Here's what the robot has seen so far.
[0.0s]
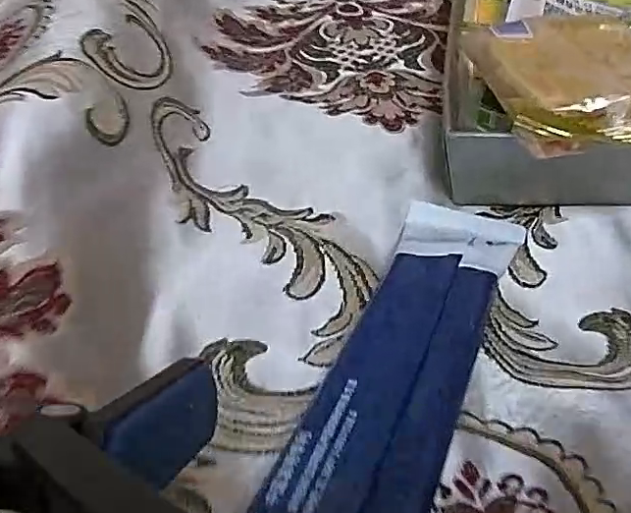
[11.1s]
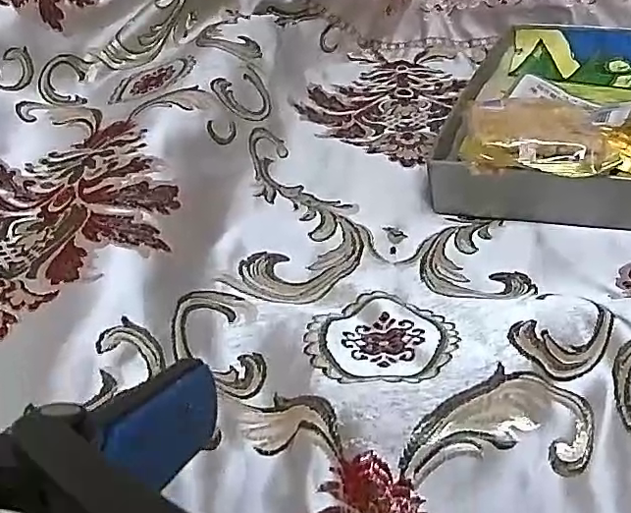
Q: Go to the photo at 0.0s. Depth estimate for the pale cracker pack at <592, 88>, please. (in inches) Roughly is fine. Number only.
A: 9
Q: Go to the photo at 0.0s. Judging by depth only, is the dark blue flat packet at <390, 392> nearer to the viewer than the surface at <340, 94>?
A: yep
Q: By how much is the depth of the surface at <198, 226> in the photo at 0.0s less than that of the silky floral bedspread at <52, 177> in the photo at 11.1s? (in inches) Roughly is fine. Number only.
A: 5
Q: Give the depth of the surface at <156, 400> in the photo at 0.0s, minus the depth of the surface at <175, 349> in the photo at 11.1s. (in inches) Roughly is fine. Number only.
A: -7
